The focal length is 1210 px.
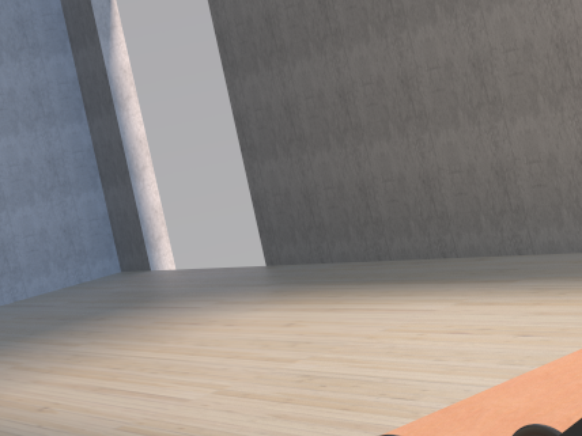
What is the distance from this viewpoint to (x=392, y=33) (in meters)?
5.83

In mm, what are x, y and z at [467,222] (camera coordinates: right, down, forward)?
(830, 17, 5713)

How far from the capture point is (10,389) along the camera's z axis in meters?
4.90

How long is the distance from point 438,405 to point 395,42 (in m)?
2.91

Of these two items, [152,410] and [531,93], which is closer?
[152,410]

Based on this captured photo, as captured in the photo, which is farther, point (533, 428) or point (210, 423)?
point (210, 423)

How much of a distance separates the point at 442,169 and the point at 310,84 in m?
1.03

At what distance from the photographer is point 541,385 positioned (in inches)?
127

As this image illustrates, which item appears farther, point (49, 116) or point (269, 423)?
point (49, 116)

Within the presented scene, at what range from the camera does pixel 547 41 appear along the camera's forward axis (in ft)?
16.6

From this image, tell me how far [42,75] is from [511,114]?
4.19 meters

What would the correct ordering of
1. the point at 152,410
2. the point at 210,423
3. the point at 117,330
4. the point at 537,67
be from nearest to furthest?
the point at 210,423 < the point at 152,410 < the point at 537,67 < the point at 117,330

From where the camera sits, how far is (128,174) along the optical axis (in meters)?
8.31

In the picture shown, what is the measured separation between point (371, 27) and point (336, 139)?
69 cm

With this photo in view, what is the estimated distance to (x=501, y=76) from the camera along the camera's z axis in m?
5.32

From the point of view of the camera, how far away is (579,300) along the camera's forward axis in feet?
13.8

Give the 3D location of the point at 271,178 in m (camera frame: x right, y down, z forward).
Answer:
(-0.11, -0.23, 6.93)

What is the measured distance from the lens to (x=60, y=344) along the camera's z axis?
5.83 metres

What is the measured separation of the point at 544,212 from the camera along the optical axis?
531 centimetres

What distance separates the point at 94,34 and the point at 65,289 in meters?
1.77

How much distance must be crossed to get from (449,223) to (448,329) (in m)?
1.66

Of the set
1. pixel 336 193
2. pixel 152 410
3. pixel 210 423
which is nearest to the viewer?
pixel 210 423

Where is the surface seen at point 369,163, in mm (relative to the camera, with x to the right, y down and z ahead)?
(401, -281, 6196)
